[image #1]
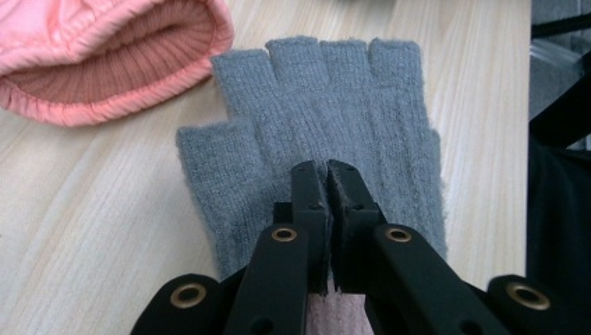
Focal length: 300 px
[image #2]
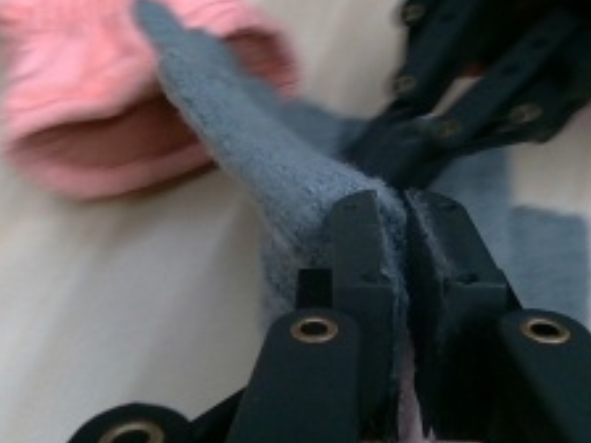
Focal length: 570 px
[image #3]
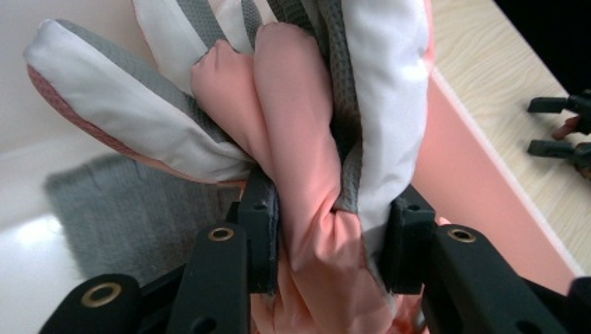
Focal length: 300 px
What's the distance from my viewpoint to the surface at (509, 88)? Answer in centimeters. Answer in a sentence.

Relative to the camera, the surface at (509, 88) sits at a depth of 45.5 cm.

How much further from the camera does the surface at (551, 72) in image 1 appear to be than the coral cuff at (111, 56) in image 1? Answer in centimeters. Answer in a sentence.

Taking the coral cuff at (111, 56) in image 1 as the reference, the surface at (551, 72) in image 1 is farther away by 106.4 cm.

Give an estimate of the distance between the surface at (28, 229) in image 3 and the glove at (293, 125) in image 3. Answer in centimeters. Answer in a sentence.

The distance of the surface at (28, 229) in image 3 from the glove at (293, 125) in image 3 is about 18.5 cm.

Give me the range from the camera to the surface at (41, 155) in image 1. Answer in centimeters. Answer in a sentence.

The image puts the surface at (41, 155) in image 1 at a depth of 13.7 cm.

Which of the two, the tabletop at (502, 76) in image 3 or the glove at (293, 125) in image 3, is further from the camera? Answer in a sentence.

Between the tabletop at (502, 76) in image 3 and the glove at (293, 125) in image 3, the one lying at greater depth is the tabletop.

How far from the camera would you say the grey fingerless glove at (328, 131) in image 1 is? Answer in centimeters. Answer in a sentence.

The image puts the grey fingerless glove at (328, 131) in image 1 at a depth of 12.9 cm.

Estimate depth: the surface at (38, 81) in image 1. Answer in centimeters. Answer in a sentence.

The camera depth at the surface at (38, 81) in image 1 is 11.9 cm.

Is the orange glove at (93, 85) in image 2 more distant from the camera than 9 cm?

Yes

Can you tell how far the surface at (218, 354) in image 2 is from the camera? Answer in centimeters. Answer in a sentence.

Measured from the camera, the surface at (218, 354) in image 2 is 18.7 cm away.

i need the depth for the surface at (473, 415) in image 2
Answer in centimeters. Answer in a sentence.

Along the camera's viewing axis, the surface at (473, 415) in image 2 is 7.8 cm out.

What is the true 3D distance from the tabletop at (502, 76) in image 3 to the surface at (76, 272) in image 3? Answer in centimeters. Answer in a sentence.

The direct distance between the tabletop at (502, 76) in image 3 and the surface at (76, 272) in image 3 works out to 56.2 cm.

